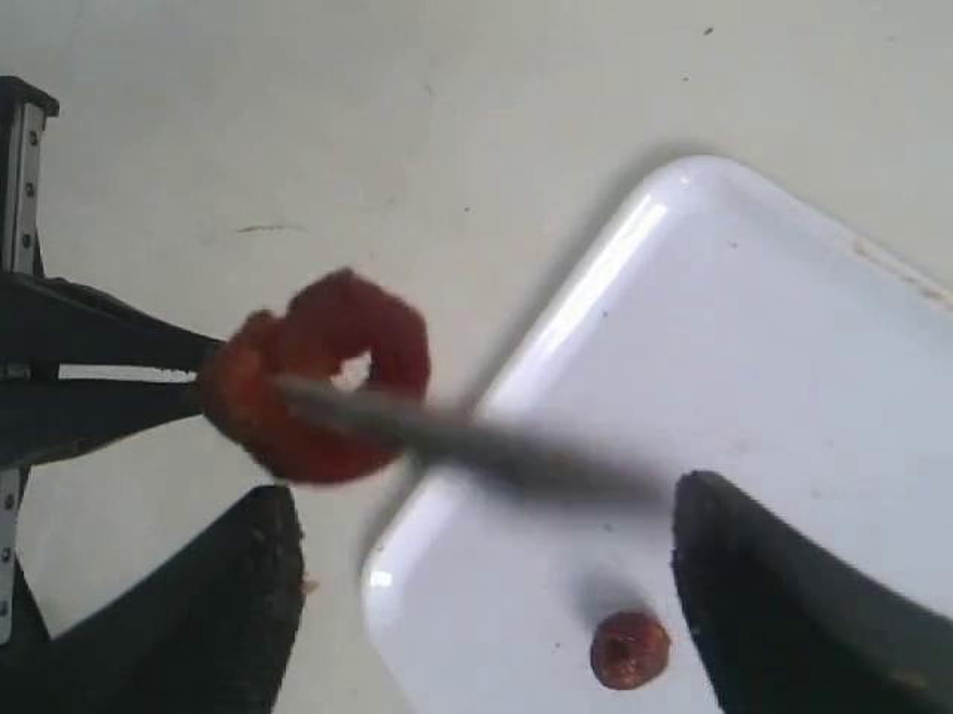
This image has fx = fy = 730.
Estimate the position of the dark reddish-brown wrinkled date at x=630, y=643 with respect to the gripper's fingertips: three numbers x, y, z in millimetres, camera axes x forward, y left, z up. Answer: 142, -54, -78
